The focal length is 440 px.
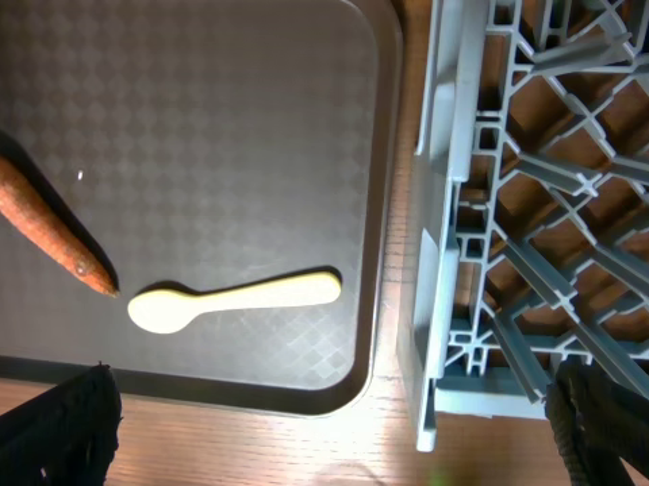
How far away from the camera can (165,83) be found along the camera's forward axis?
0.910 feet

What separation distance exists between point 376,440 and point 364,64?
27.4 cm

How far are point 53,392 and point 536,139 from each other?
0.270 m

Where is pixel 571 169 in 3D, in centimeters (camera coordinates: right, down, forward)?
(10.6, -3.2, 18.7)

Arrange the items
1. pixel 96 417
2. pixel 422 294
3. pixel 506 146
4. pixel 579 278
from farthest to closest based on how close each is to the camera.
1. pixel 579 278
2. pixel 506 146
3. pixel 422 294
4. pixel 96 417

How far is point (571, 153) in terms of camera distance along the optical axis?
10.28 inches

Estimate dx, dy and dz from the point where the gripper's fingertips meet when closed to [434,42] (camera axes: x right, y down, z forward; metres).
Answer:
(0.056, -0.137, 0.129)

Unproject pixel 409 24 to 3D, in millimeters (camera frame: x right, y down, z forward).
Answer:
(49, -126, 252)

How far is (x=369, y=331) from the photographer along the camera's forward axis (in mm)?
311

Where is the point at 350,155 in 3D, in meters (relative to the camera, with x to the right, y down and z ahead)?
(0.017, -0.055, 0.278)

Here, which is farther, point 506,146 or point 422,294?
point 506,146

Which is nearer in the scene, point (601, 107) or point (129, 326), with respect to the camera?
point (601, 107)

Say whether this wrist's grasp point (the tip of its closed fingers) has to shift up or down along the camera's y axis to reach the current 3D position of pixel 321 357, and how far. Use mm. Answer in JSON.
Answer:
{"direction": "down", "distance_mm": 50}

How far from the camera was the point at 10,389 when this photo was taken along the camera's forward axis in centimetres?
37.0

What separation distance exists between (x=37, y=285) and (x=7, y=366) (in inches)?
3.28

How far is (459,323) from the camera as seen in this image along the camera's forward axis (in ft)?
0.963

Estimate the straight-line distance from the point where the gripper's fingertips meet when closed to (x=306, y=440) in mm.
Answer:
284

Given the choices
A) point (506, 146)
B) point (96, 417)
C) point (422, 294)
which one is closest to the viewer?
point (96, 417)

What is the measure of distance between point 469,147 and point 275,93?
14.3cm

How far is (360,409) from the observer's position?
1.099 feet

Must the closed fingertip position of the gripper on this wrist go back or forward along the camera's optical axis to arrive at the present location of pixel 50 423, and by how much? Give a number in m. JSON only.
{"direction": "back", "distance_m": 0.019}

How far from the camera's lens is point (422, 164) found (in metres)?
0.249

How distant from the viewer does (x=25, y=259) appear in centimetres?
32.8

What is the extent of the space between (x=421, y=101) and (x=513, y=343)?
0.506 ft

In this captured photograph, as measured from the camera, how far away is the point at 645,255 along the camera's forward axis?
0.275m

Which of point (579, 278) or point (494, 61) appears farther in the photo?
point (579, 278)

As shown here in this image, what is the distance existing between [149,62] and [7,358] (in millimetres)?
270
